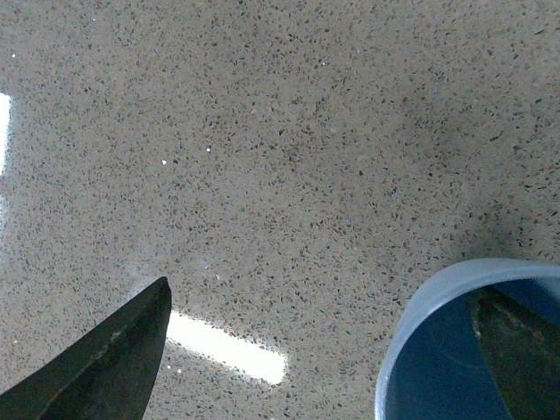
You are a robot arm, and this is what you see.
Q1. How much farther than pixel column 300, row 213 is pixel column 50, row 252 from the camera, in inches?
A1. 2.4

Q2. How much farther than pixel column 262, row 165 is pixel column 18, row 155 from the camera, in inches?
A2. 2.5

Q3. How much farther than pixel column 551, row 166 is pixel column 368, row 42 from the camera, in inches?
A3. 1.1

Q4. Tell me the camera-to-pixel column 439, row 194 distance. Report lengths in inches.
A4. 7.1

